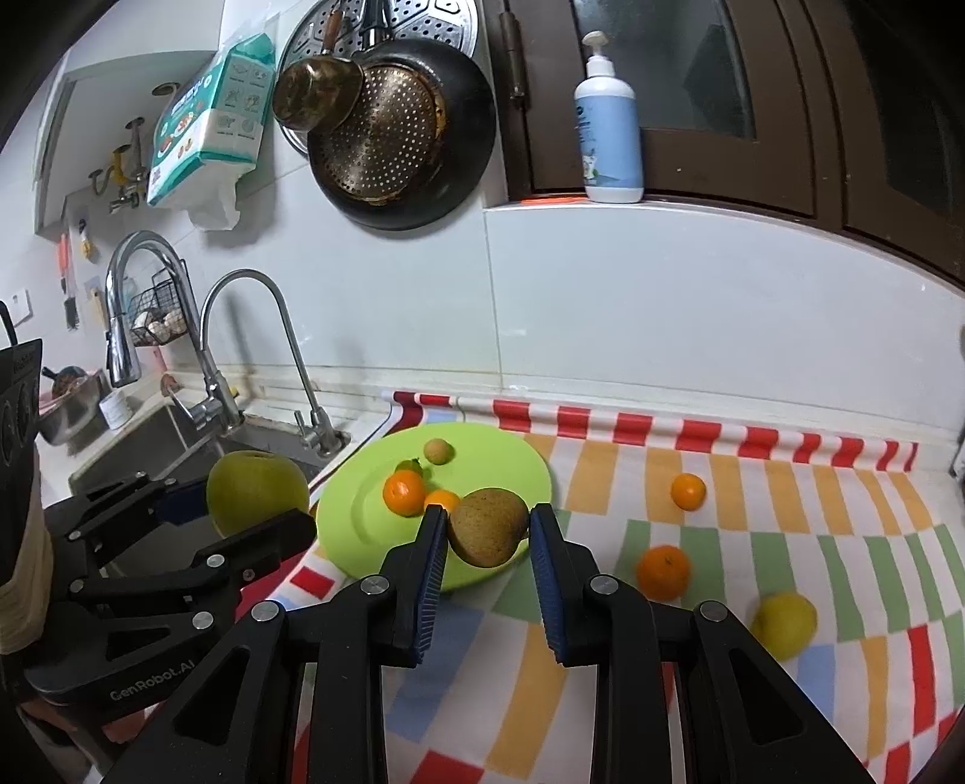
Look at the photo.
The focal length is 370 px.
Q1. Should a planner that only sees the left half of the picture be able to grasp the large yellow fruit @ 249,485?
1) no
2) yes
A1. 2) yes

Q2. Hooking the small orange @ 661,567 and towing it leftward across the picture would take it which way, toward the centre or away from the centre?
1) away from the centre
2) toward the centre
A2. 2) toward the centre

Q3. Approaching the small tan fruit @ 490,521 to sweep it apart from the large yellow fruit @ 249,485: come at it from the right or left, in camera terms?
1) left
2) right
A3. 1) left

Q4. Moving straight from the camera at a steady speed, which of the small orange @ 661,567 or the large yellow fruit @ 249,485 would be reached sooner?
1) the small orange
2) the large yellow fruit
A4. 2) the large yellow fruit

